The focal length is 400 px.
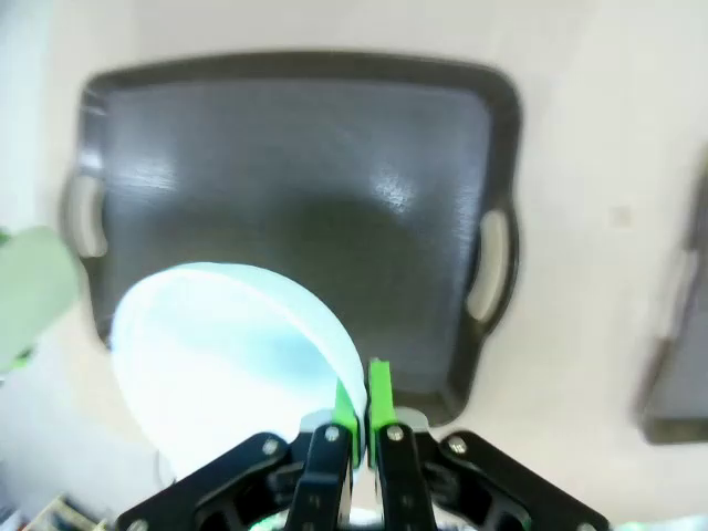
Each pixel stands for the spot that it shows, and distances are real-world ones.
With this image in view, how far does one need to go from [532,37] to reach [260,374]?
0.278 meters

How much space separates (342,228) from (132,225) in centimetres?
23.7

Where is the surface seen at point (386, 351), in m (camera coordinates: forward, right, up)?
(0.336, 0.035, -0.062)

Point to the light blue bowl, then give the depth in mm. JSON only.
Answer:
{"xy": [222, 354], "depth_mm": 170}

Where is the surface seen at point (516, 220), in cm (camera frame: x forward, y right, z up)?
(27.3, 12.4, 4.2)

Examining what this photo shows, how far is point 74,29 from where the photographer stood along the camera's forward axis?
1.114 ft

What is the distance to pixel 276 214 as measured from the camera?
33.1 cm

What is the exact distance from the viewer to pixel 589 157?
0.791 feet

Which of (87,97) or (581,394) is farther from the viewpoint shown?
(87,97)

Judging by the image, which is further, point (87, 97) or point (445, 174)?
point (87, 97)

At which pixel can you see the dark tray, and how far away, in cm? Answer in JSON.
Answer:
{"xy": [289, 199], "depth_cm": 32.3}

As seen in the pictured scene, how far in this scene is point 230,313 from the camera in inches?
6.33

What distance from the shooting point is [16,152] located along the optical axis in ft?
1.423

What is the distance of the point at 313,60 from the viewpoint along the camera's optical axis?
278 mm

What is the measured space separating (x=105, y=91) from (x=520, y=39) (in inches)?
15.83

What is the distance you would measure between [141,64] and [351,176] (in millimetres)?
251

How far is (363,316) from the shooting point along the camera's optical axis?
333 millimetres

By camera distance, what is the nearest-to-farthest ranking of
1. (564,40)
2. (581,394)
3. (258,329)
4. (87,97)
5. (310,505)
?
1. (310,505)
2. (258,329)
3. (564,40)
4. (581,394)
5. (87,97)

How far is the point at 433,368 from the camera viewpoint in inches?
12.89
